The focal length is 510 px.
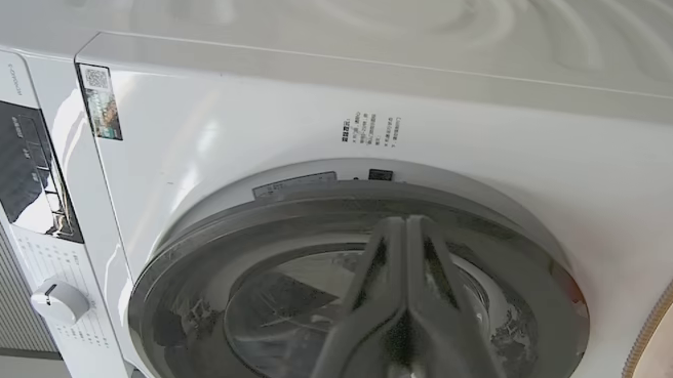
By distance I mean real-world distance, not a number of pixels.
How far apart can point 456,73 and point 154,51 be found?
24.5 cm

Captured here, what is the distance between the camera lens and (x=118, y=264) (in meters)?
0.527

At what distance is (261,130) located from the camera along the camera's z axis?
16.50 inches

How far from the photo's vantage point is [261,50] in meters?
0.431

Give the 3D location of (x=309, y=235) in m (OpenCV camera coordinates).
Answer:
(-0.023, 0.040, 0.436)

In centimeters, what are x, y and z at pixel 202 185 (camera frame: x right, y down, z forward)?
(-11.6, -0.2, 45.8)

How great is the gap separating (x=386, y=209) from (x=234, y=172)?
139 millimetres

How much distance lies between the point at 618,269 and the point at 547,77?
213 mm

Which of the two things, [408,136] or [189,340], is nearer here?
[408,136]

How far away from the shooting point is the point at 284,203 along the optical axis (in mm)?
409

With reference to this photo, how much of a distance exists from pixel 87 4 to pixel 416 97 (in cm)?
31.4

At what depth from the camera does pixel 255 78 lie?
39.6cm

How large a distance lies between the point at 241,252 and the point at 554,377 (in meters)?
0.378

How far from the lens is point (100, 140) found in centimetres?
44.1

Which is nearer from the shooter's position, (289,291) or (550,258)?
(550,258)

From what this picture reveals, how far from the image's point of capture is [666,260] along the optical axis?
0.471 meters

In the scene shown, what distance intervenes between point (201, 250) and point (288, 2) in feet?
0.864

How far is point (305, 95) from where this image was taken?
0.398 m

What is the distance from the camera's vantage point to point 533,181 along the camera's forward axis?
0.425 metres

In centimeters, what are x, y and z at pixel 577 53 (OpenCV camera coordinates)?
(23.7, -13.4, 47.7)

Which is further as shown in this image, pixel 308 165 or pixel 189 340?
pixel 189 340
